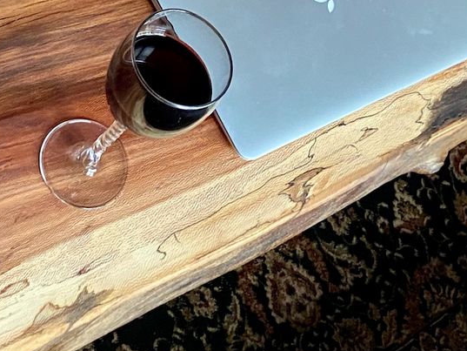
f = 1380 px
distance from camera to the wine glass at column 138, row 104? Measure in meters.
1.102 m
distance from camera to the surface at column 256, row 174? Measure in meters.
1.223 m
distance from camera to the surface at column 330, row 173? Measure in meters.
1.263 m
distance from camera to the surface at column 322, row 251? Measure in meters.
1.816 m
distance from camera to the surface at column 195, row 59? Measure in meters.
1.113 m
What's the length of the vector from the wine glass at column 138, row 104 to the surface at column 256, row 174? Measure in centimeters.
17.4 cm
